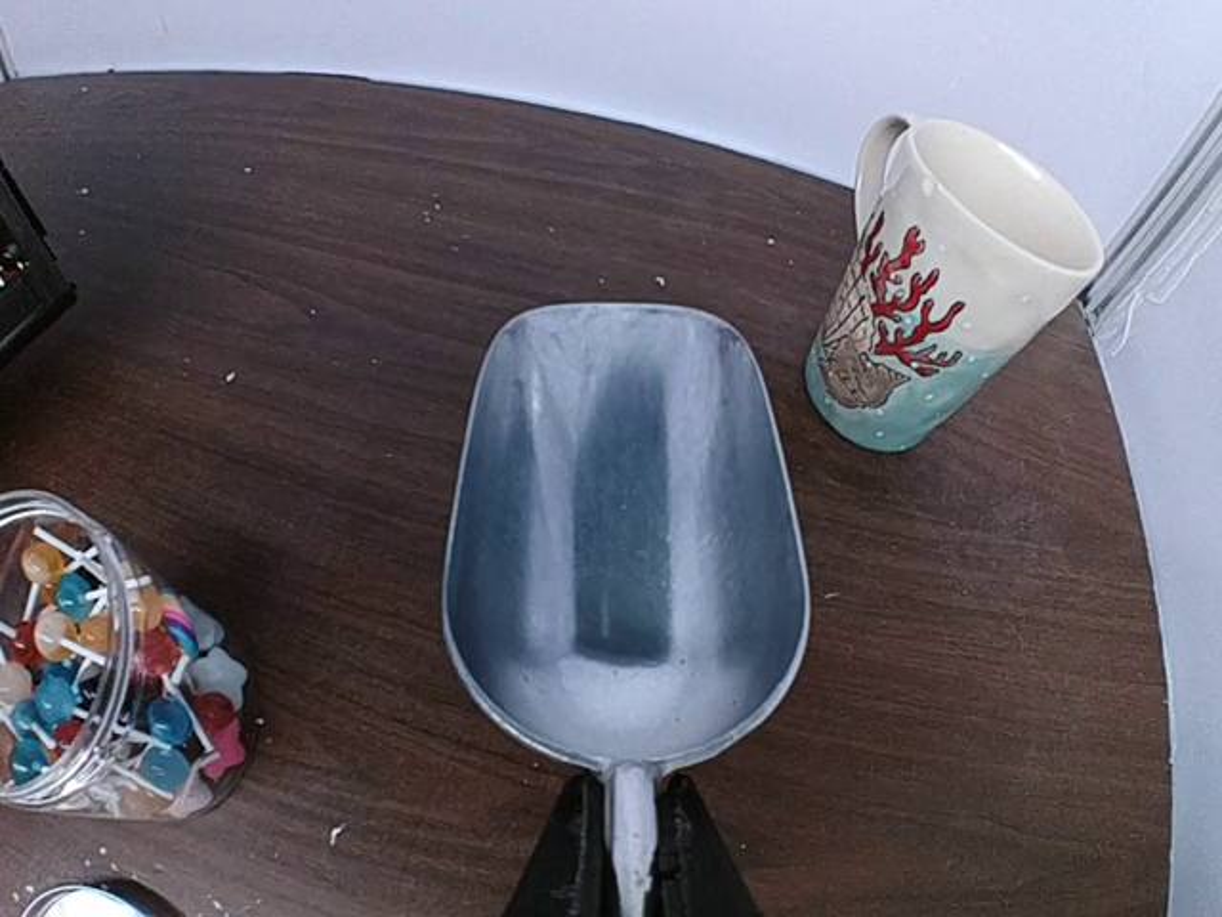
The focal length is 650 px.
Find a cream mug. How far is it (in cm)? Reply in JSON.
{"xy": [978, 247], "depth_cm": 19.0}
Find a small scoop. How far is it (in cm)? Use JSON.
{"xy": [631, 600], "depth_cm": 12.4}
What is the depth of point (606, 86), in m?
0.423
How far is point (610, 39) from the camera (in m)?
0.390
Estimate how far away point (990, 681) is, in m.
0.247
